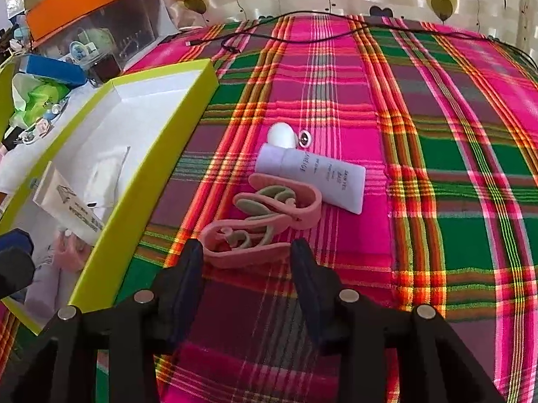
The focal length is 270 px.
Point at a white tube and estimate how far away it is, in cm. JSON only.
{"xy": [53, 195], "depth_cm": 11.9}
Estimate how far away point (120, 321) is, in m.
0.06
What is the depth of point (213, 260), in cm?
12.8
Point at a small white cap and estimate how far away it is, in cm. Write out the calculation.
Position in the image: (270, 158)
Edges: (266, 173), (273, 145)
Size in the image = sqrt((273 - 266)**2 + (173 - 145)**2) = 29 px
Physical size ~ 1.8 cm
Distance = focal length * physical size / size in the image = 270 * 1.8 / 29 = 16.8 cm
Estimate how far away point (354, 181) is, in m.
0.16
